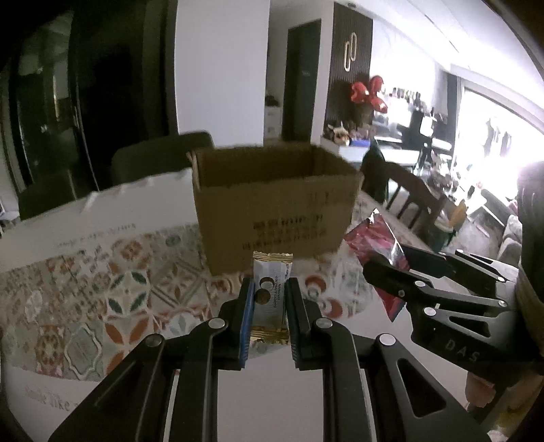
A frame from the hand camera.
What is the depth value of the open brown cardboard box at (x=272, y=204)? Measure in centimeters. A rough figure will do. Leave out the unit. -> 25
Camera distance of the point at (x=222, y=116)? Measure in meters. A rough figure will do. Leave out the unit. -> 1.20
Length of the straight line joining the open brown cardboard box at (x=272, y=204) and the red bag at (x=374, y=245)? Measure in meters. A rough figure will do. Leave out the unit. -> 0.14
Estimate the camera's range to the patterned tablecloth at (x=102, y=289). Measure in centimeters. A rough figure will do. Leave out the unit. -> 26
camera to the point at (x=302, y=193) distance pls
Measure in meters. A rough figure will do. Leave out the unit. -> 0.25
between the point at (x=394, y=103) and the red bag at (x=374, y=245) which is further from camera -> point at (x=394, y=103)
